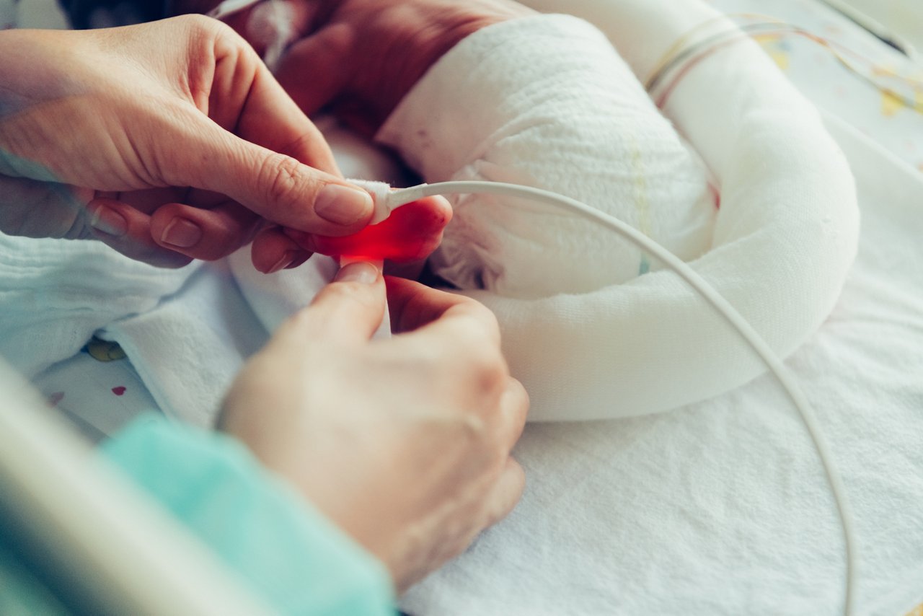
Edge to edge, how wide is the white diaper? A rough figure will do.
approx. 12 cm
